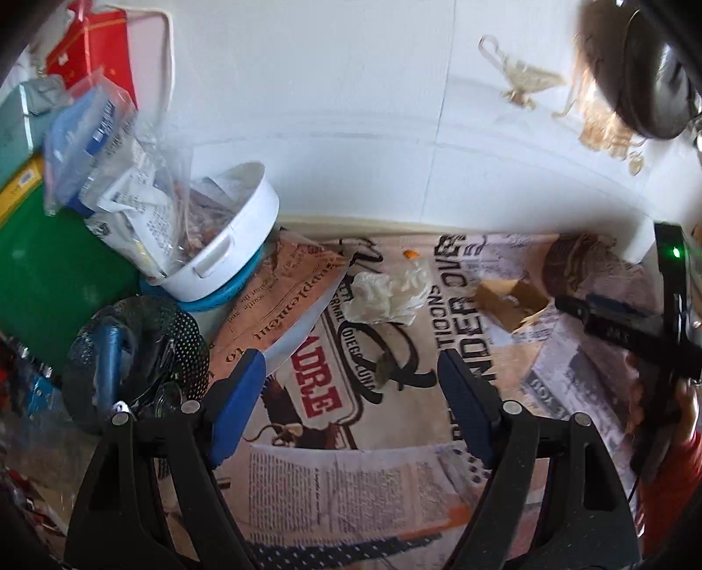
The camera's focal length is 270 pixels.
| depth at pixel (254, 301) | 31.7 cm |
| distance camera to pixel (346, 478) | 20.2 cm |
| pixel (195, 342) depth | 23.0 cm |
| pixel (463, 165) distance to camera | 30.1 cm |
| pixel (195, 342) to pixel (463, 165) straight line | 37.0 cm |
